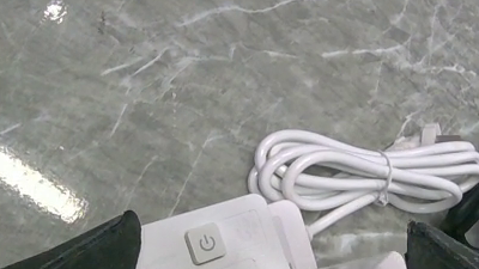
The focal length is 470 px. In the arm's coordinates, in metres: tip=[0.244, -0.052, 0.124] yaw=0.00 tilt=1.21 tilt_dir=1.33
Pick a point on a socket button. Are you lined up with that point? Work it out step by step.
Socket button: pixel (204, 242)
Going straight down, the gripper lands at: (235, 237)
Error right in the image ≈ -0.012 m
Error up in the image ≈ -0.003 m
Image right, in the arm's axes = (cos(yaw), sin(yaw)) = (cos(0.00), sin(0.00)) = (1.000, 0.000)
Image up, in the arm's axes = (-sin(yaw), cos(yaw)) = (0.000, 1.000)
Move = error right × image right + error up × image up = -0.012 × (1.000, 0.000) + (-0.003) × (0.000, 1.000) = (-0.012, -0.003) m
Goal = tip + move = (0.244, -0.052) + (-0.012, -0.003) = (0.232, -0.055) m
Distance to move = √((-0.012)² + (-0.003)²) = 0.012 m
Lined up (within 0.02 m)? 0.012 < 0.02, so yes
